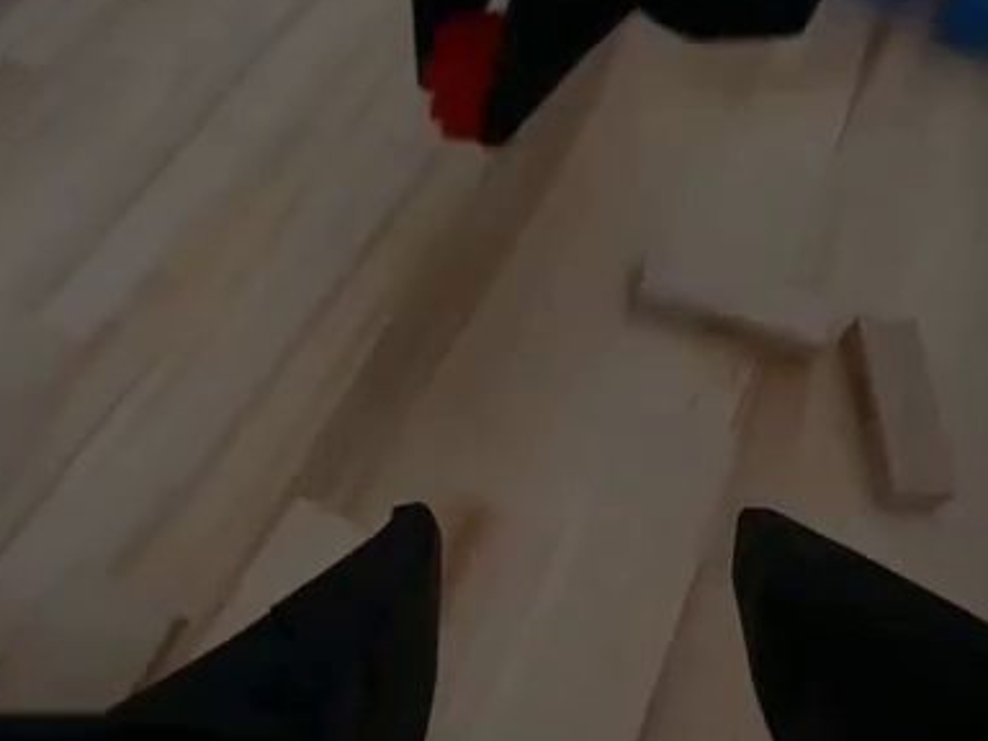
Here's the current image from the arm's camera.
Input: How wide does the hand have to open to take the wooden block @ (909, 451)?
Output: 3.1 centimetres.
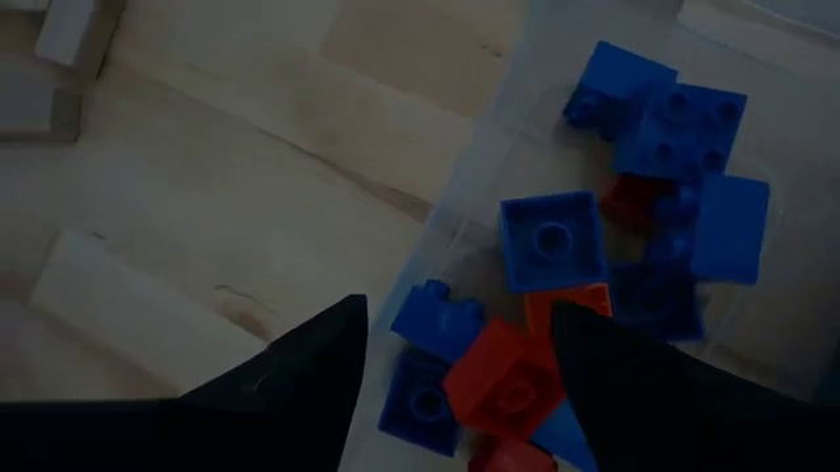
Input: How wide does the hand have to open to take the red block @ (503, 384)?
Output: 3.4 centimetres.
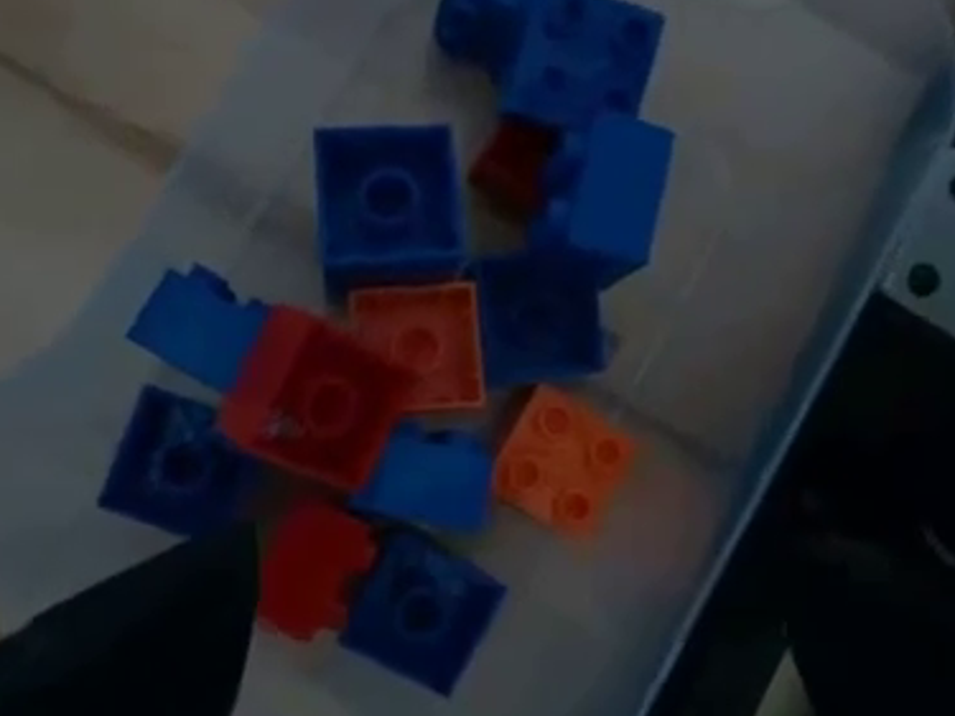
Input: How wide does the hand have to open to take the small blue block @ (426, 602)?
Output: 3.4 centimetres.
